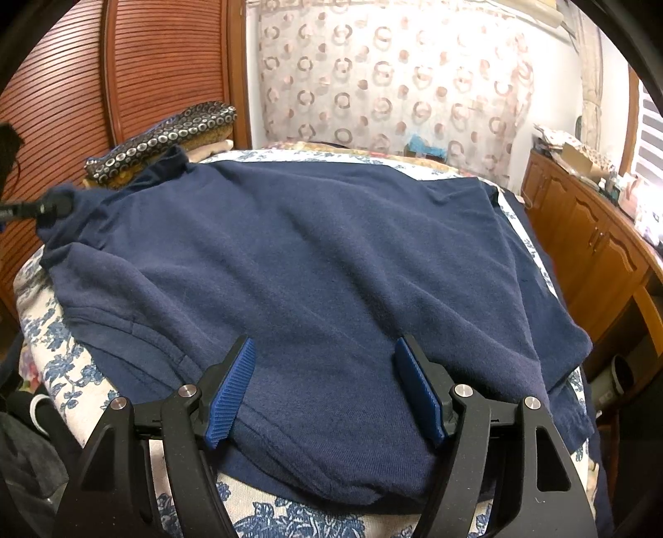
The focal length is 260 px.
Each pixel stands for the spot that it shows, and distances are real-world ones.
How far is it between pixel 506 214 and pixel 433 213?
13.7cm

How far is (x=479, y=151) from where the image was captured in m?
1.525

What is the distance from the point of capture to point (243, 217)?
19.2 centimetres

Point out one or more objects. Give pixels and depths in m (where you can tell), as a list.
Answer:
- bed (62,372)
- spotted pillow (166,136): 0.315 m

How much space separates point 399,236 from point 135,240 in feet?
0.671

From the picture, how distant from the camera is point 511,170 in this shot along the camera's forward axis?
4.951 ft

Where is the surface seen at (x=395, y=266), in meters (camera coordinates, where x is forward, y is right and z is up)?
(0.143, 0.041, 0.004)

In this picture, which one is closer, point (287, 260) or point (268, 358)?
point (268, 358)

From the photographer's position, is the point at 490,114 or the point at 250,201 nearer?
the point at 250,201

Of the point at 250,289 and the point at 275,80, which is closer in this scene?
the point at 250,289

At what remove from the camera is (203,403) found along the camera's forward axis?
6.4 cm

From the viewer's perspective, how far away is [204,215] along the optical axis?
189 millimetres

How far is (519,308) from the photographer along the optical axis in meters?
0.112

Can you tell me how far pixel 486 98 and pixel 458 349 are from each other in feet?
6.846

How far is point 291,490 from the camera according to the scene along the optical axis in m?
0.066

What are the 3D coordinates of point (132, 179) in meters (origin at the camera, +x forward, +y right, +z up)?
(0.306, -0.311, 0.154)

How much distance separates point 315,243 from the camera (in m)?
0.161

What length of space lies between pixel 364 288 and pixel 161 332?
0.107m
